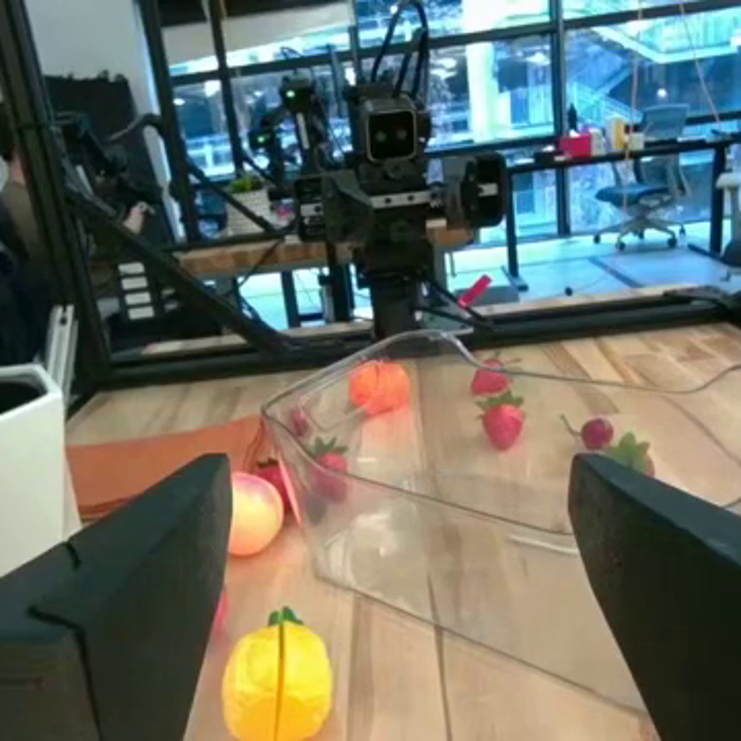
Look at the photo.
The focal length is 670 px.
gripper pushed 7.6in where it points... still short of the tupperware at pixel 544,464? yep
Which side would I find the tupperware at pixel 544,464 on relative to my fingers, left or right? right
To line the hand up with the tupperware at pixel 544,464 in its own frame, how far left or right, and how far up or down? right 4.7in, then down 6.6in
